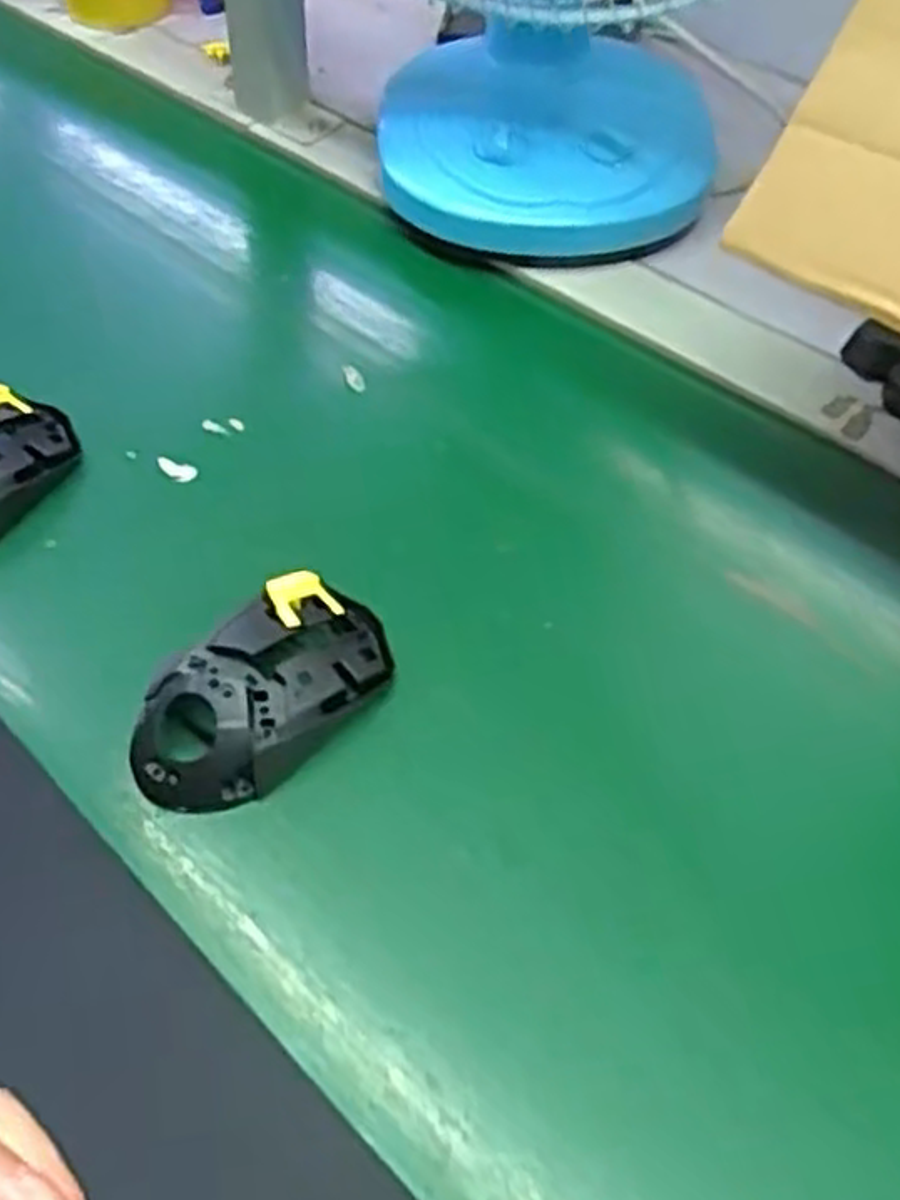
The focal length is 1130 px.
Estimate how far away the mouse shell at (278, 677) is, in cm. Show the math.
Edges: (144, 797), (363, 604)
Real span ≈ 11.9 cm
Span in the image = √((363 − 144)² + (797 − 604)²) = 292 px
Distance = focal length × real span / span in the image = 1130 × 11.9 / 292 = 46.1 cm
